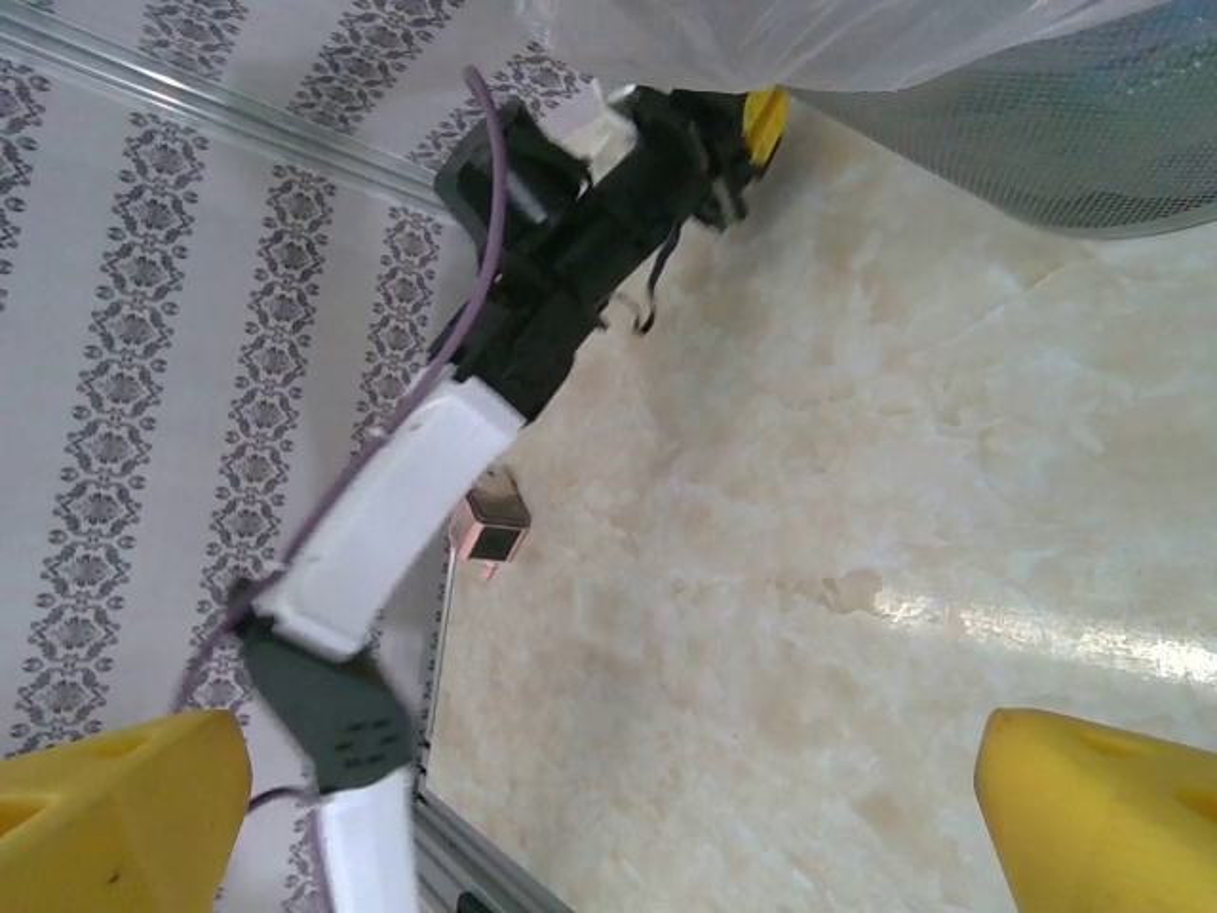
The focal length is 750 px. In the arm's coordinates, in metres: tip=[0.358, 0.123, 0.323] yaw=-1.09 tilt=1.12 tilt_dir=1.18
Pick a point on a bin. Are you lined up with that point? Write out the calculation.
Bin: at (1103, 143)
Where the gripper would land, going straight down: right of the image
Offset right in the image: about 0.011 m (as if seen from straight overhead; perspective puts the point's pixel left of the landing spot)
Offset up in the image: about 0.199 m
Image right, in the arm's axes = (cos(yaw), sin(yaw)) = (cos(-1.09), sin(-1.09)) = (0.462, -0.887)
Image up, in the arm's axes = (-sin(yaw), cos(yaw)) = (0.887, 0.462)
Move = offset right * image right + offset up * image up = 0.011 * (0.462, -0.887) + 0.199 * (0.887, 0.462) = (0.182, 0.082) m
Goal = tip + move = (0.358, 0.123) + (0.182, 0.082) = (0.540, 0.205) m
Length of the move = sqrt(0.182^2 + 0.082^2) = 0.200 m
Lined up (within 0.02 m)? 0.200 >= 0.02, so no
